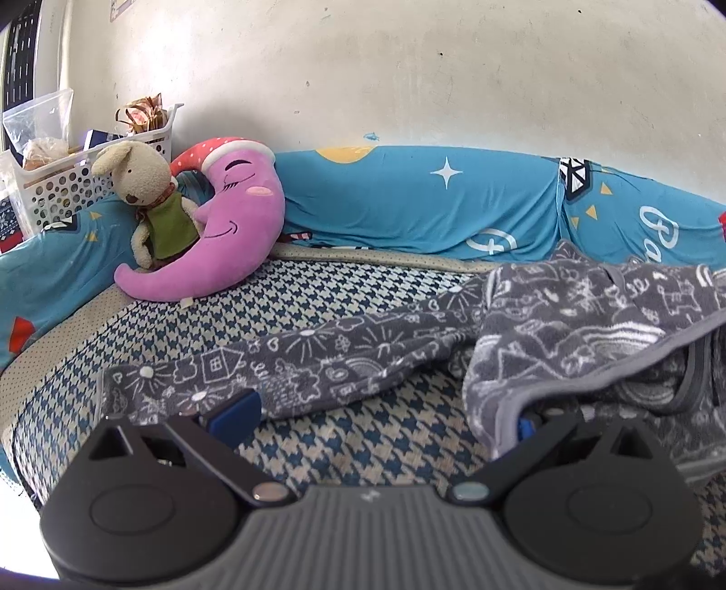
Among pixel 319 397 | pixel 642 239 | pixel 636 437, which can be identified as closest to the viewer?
pixel 636 437

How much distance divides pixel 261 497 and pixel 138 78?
44.55 inches

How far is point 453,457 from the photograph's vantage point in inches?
9.15

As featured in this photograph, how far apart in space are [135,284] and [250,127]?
42.8 centimetres

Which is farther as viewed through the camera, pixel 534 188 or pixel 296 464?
pixel 534 188

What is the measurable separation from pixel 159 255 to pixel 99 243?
11.9 cm

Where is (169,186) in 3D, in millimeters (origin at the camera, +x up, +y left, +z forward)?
(213, 341, 471)

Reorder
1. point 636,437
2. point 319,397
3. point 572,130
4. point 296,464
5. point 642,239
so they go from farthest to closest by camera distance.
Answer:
point 572,130, point 642,239, point 319,397, point 296,464, point 636,437

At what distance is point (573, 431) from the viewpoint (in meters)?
0.078

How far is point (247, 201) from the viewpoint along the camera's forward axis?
448 mm

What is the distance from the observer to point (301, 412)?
0.858 feet

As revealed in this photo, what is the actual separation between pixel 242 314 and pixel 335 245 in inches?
8.35

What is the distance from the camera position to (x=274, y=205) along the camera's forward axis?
0.470 m

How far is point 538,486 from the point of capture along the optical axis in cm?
5.7

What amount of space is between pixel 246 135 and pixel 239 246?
1.255ft

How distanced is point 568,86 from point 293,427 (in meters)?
0.636

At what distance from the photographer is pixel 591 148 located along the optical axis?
1.446 ft

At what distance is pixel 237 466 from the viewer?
0.224 ft

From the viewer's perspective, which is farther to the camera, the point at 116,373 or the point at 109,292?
the point at 109,292

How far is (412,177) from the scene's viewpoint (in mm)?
495

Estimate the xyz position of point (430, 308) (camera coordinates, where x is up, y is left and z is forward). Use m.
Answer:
(0.004, -0.067, 0.376)

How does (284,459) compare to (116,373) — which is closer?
(284,459)

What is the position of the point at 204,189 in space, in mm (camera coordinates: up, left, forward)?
(244, 328, 581)
